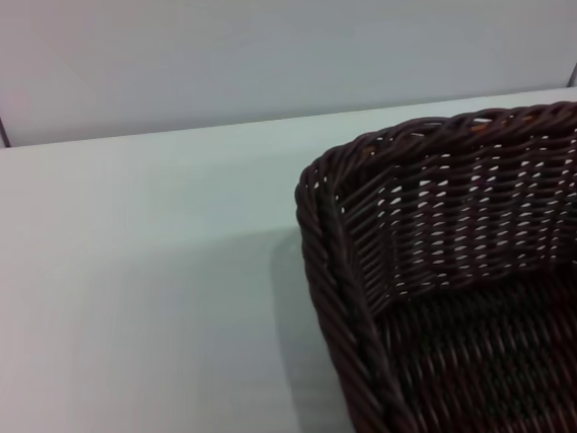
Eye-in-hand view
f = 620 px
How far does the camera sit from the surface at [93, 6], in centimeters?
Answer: around 35.6 centimetres
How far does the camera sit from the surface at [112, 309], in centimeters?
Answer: around 31.3 centimetres
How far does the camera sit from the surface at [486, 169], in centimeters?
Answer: around 28.7 centimetres
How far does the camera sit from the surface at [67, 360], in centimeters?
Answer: around 29.1 centimetres
